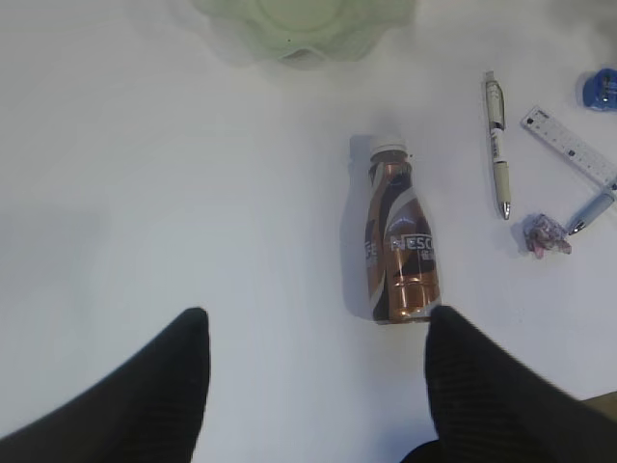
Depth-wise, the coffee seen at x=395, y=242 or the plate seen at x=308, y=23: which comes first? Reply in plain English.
Comparing the coffee seen at x=395, y=242 with the plate seen at x=308, y=23, the nearer to the camera is the coffee.
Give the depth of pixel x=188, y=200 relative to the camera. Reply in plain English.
Pixel x=188, y=200 lies at roughly 435 millimetres from the camera.
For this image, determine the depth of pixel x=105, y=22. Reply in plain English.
Pixel x=105, y=22 lies at roughly 465 millimetres from the camera.
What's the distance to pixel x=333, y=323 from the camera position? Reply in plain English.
The camera's distance to pixel x=333, y=323 comes out to 422 millimetres.
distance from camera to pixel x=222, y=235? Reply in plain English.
Pixel x=222, y=235 has a depth from the camera of 431 millimetres.
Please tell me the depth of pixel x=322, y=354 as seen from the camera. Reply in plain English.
The z-distance from the camera to pixel x=322, y=354 is 416 millimetres.
